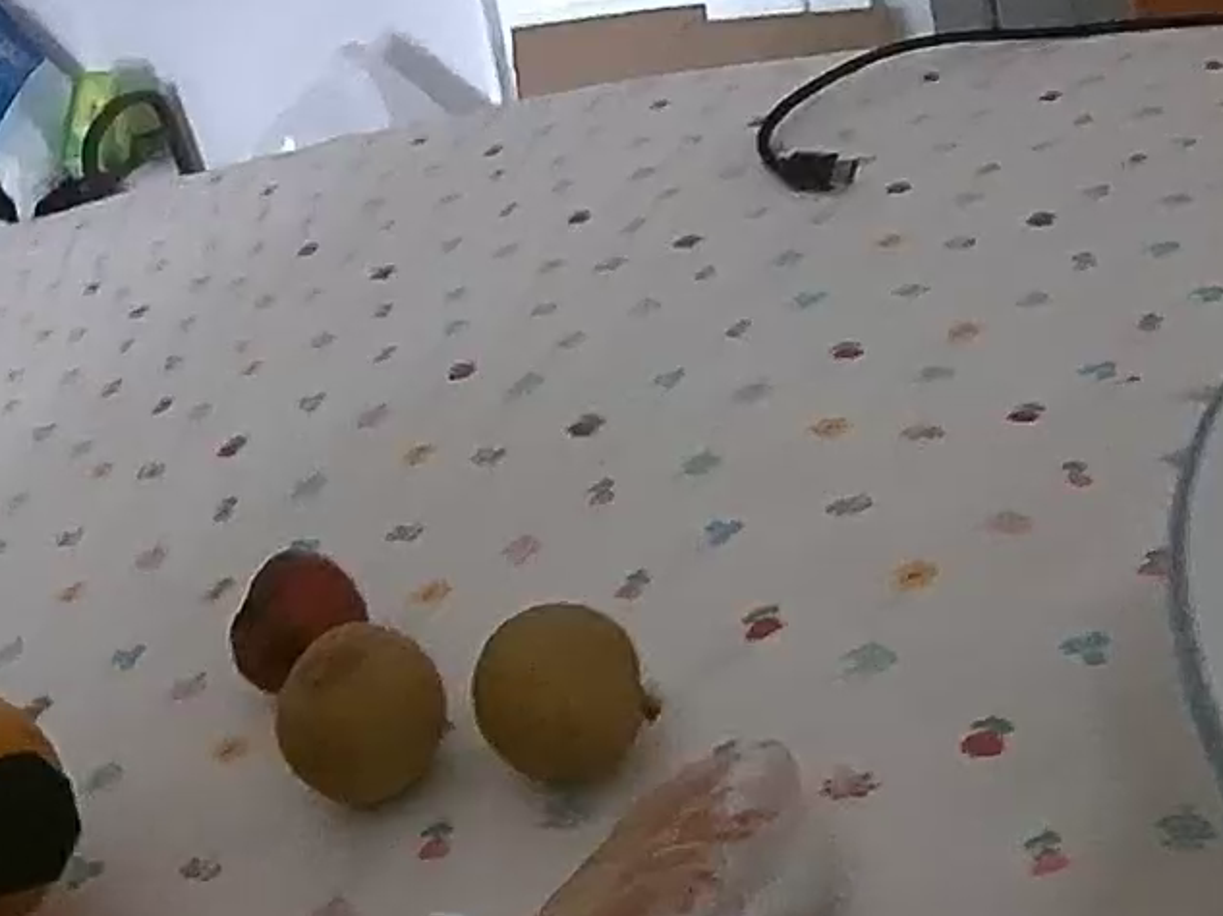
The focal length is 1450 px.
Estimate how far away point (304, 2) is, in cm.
167.5
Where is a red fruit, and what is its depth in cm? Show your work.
Location: (304, 596)
Edge pixels: (234, 656), (343, 569)
Size in the image = sqrt((343 - 234)^2 + (656 - 569)^2) = 139 px
True size: about 2.4 cm
Distance from the camera = focal length * true size / size in the image = 1450 * 2.4 / 139 = 25.0 cm
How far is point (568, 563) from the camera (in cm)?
26.2
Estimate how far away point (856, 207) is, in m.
0.36
